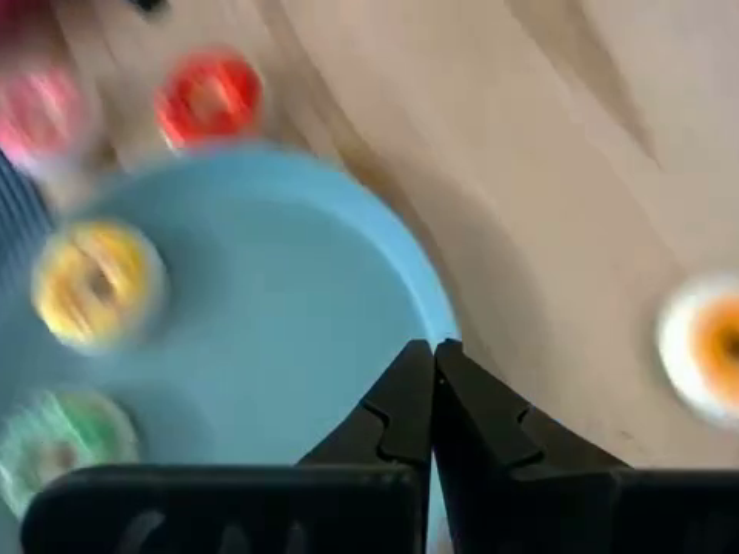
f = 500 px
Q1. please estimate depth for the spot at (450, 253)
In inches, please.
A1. Approximately 7.7 inches.

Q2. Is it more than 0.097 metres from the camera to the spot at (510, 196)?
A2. Yes

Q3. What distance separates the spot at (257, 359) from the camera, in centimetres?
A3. The spot at (257, 359) sits about 19.7 centimetres away.

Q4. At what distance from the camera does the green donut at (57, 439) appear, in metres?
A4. Maybe 0.191 metres.

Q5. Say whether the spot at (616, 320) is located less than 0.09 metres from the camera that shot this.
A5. No

